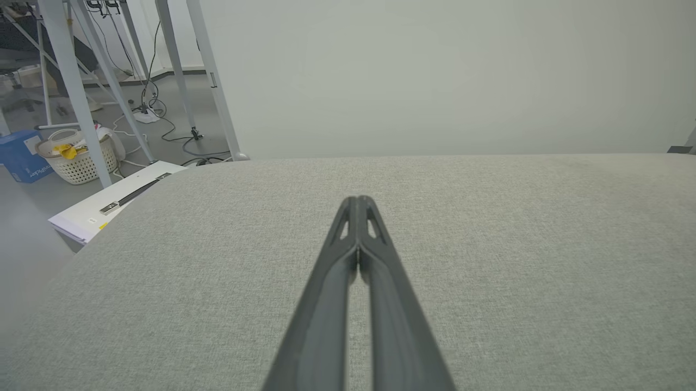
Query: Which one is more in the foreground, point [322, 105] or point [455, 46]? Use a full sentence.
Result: Measured from the camera, the closer of point [322, 105] and point [455, 46] is point [455, 46].
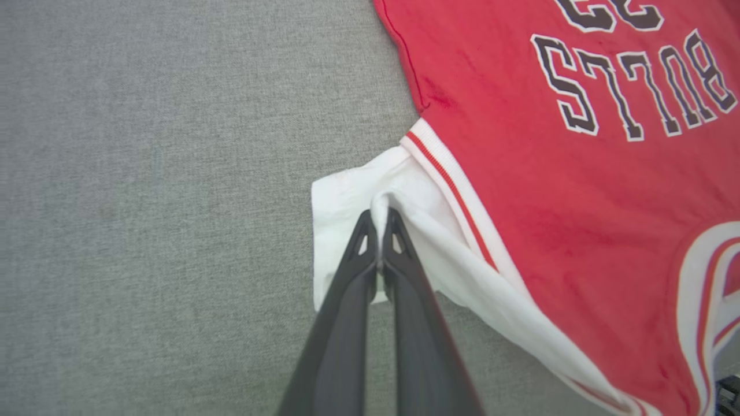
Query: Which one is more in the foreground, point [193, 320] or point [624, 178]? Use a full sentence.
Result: Measured from the camera, the closer of point [193, 320] and point [624, 178] is point [193, 320].
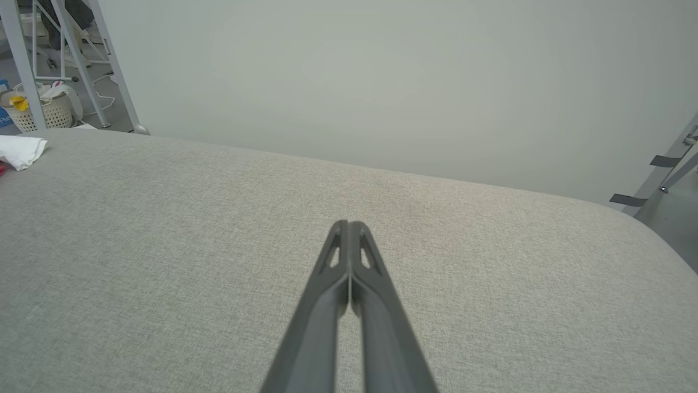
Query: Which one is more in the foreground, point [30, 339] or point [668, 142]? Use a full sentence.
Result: Measured from the camera, the closer of point [30, 339] and point [668, 142] is point [30, 339].
